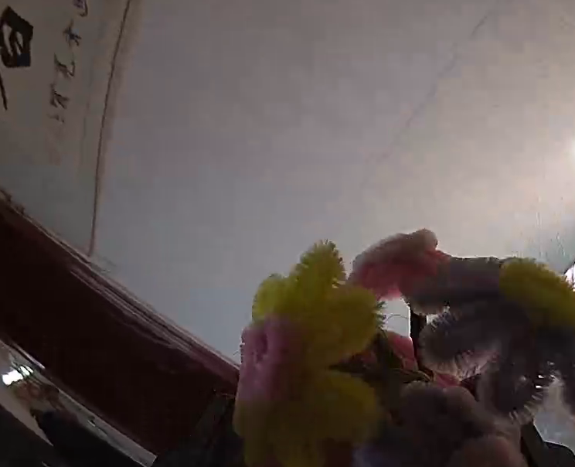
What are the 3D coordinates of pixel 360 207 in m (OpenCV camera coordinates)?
(0.123, -0.045, 0.802)

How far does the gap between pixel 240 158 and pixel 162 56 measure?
24.1 cm

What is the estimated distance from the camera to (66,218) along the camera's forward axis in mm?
1155

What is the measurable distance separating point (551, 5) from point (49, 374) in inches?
81.57

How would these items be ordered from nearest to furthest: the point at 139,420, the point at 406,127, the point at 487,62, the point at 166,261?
the point at 487,62, the point at 406,127, the point at 166,261, the point at 139,420

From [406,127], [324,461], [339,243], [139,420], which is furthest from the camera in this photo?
[139,420]

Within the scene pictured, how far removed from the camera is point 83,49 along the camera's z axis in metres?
0.853

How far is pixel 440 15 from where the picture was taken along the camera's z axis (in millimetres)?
585

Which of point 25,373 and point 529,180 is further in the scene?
point 25,373

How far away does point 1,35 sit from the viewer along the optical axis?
0.924 meters

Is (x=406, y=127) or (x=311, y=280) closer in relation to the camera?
(x=311, y=280)

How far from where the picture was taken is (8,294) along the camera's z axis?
5.423 ft

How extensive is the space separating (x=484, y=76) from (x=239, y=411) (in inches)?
25.22

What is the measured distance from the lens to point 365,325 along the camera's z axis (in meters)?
0.087

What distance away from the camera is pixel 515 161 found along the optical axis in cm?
64.6

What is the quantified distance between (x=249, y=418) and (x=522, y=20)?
2.105 feet

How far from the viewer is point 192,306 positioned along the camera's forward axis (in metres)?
1.134

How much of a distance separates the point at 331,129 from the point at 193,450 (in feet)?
2.296

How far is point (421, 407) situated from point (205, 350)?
1.186 m

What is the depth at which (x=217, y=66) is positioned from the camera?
767 millimetres

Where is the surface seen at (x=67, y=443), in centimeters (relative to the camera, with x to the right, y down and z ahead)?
(-118.1, 103.0, 209.7)

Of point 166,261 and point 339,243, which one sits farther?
point 166,261

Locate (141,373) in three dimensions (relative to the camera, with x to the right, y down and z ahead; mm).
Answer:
(-561, 509, 1674)
